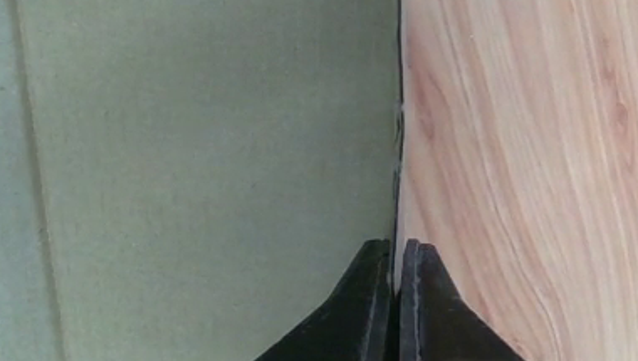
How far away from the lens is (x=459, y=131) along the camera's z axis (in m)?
0.231

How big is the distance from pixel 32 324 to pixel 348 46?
112 millimetres

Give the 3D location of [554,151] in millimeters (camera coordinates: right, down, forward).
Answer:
(84, -10, 248)

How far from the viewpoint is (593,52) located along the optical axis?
0.244m

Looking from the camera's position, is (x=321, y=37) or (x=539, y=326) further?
(x=539, y=326)

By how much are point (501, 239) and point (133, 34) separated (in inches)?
5.48

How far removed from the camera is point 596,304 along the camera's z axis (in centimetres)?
27.5

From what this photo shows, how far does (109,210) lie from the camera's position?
0.194 meters

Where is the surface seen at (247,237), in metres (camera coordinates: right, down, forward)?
(-0.020, 0.016, 0.210)

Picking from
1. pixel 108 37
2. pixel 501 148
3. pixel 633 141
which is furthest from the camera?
pixel 633 141

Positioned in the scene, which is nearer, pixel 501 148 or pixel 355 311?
pixel 355 311

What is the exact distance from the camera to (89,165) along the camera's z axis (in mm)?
190

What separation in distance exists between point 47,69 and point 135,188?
37 millimetres

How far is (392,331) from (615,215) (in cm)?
20.0

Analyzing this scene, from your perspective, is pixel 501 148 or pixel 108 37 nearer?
pixel 108 37

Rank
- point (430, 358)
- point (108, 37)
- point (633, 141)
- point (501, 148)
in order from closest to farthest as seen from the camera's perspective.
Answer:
point (430, 358)
point (108, 37)
point (501, 148)
point (633, 141)

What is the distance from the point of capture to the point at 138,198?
196 millimetres

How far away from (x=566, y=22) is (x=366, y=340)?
17.9 centimetres

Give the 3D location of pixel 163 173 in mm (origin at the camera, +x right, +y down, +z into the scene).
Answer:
(-41, -2, 197)

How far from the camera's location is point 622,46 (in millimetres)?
248

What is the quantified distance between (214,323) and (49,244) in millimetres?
51

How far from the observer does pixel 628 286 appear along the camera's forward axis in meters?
0.279

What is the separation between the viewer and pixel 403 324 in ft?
0.322
